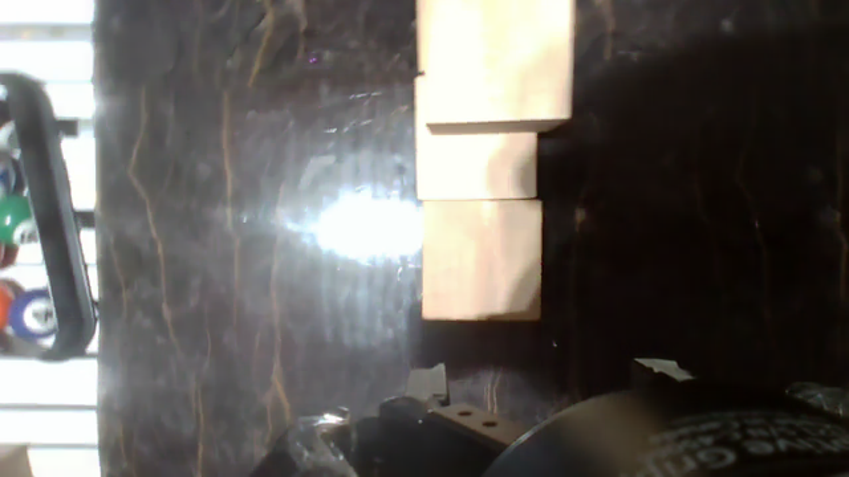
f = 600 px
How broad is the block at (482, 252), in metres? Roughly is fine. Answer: 0.05 metres
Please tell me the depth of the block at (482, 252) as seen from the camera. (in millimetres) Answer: 249 millimetres
